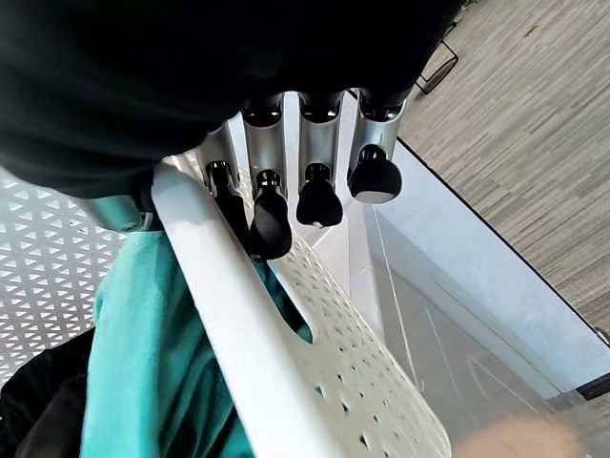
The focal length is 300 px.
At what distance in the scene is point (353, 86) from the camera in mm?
68

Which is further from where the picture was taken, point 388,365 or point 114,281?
point 388,365

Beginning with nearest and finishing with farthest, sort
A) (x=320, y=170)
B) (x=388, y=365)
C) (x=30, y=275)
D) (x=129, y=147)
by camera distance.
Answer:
(x=129, y=147), (x=320, y=170), (x=388, y=365), (x=30, y=275)

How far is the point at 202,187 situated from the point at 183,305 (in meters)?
0.044

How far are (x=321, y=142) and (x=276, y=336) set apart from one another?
0.077 meters

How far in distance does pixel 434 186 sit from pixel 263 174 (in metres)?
0.489

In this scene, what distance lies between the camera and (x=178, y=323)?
10.3 centimetres

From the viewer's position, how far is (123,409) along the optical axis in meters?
0.079

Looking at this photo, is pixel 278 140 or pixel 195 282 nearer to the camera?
pixel 195 282

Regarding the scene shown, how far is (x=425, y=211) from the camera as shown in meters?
0.530

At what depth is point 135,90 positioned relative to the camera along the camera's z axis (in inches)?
1.91

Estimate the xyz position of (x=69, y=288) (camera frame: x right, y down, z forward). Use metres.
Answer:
(-0.188, 0.039, 0.259)

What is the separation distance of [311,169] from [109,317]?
87 mm

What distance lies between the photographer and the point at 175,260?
3.81 inches

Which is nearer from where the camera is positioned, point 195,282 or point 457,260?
point 195,282

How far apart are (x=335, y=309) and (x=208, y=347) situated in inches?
2.44

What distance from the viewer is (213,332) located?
0.060m

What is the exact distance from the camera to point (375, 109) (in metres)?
0.092

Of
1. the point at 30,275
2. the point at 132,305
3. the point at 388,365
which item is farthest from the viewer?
the point at 30,275

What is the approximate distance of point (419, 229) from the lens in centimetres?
53.3

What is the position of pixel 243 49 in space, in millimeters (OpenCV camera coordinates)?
(-7, -32, 50)

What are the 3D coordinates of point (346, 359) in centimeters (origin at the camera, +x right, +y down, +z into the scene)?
(2.1, 4.3, 11.1)

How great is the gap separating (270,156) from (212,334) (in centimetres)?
7.2
